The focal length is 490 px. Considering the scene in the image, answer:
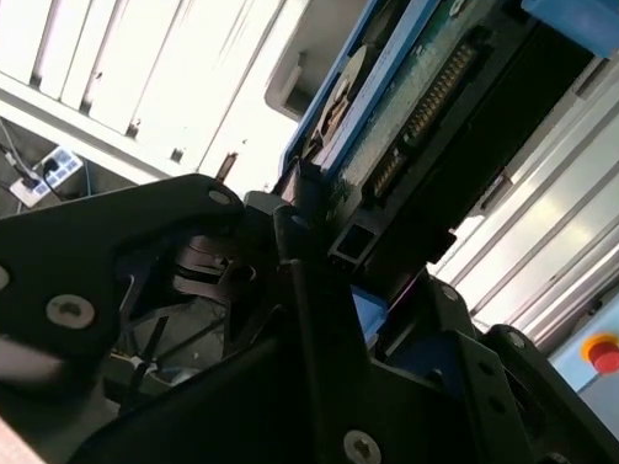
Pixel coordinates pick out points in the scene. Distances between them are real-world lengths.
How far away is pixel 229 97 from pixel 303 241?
304mm

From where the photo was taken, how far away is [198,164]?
1.372ft

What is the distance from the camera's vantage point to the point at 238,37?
0.365 meters

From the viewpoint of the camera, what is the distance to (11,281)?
6.9 centimetres

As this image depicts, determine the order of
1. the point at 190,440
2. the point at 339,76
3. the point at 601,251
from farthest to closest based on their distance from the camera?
1. the point at 601,251
2. the point at 339,76
3. the point at 190,440

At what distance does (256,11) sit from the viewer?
35.5 cm

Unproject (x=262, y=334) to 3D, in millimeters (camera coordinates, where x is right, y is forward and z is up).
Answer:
(-9, 95, -20)

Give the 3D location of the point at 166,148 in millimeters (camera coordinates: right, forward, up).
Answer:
(-119, 411, 70)

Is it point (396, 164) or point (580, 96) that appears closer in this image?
point (396, 164)

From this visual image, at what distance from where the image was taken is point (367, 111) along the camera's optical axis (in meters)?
0.132

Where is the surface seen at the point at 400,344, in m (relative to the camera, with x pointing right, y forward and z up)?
(0.023, 0.124, -0.029)

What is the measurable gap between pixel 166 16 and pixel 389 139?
0.309m

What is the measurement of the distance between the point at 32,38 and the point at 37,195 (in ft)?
3.677

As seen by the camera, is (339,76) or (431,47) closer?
(431,47)

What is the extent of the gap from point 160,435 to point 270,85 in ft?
1.112

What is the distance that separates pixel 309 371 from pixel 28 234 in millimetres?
49

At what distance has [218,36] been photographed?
0.365 meters

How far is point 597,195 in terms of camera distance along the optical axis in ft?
1.368

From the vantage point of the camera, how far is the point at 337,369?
7.6 cm

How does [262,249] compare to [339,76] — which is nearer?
[262,249]

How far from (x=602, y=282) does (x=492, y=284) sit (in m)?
0.104

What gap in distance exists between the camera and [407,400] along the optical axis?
84 millimetres

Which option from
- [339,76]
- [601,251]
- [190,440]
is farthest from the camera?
[601,251]
